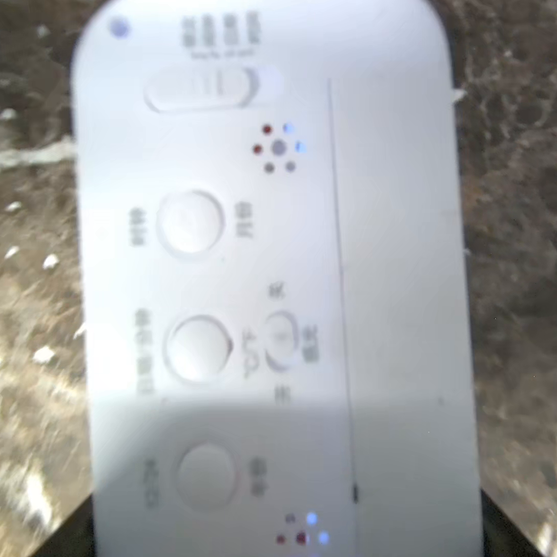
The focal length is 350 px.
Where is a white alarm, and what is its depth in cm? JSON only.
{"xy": [282, 399], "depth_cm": 6.5}
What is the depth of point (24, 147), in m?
0.129
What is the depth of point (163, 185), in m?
0.068
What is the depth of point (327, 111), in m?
0.069
